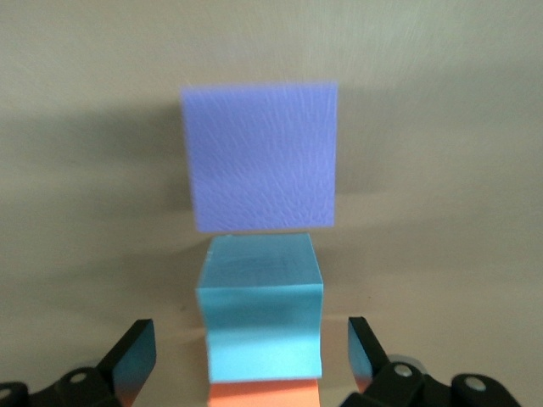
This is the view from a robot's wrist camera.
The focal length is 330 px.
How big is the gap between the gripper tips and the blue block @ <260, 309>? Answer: 0.6 inches
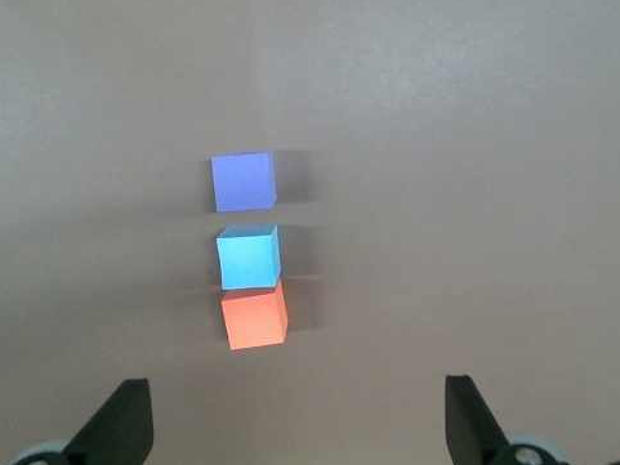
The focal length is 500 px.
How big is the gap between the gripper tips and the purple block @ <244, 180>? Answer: 15.3 inches
